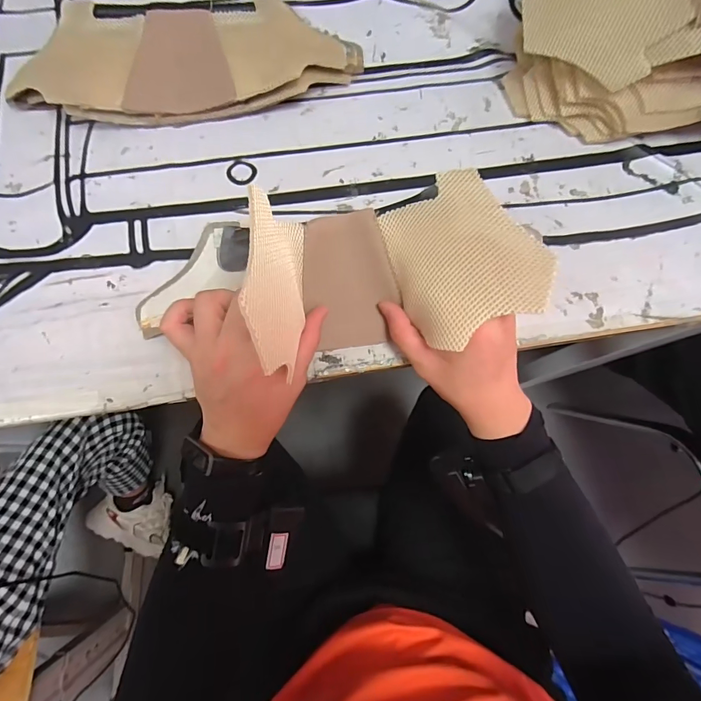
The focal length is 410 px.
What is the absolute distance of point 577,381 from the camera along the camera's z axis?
0.99 m

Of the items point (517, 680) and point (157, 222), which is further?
point (517, 680)

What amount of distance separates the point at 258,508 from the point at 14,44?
0.56 meters

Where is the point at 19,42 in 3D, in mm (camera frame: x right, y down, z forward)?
(-367, -341, 426)

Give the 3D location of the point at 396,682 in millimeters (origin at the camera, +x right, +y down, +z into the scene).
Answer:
(42, 308, 387)

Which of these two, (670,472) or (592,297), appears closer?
(592,297)

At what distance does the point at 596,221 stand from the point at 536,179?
0.07m

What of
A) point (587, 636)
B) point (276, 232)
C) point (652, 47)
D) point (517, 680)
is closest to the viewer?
point (276, 232)

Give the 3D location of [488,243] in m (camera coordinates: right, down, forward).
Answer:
(0.103, -0.081, 0.307)

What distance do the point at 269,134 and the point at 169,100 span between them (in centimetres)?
10.4

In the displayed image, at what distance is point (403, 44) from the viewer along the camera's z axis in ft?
1.49

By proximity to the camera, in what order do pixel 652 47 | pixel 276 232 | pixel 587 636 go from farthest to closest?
pixel 652 47
pixel 587 636
pixel 276 232

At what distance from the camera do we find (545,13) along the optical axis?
1.250 feet

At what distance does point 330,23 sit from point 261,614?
0.76m

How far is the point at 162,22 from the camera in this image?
0.40 metres

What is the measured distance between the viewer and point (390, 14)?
458 mm

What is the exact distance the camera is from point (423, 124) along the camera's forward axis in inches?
17.12

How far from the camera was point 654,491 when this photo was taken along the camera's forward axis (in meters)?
1.03

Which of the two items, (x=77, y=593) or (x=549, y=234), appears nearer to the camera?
(x=549, y=234)

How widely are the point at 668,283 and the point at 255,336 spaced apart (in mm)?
405

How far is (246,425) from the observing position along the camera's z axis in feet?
1.04

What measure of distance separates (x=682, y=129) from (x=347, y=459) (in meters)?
0.86

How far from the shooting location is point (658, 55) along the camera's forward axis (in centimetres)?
35.8
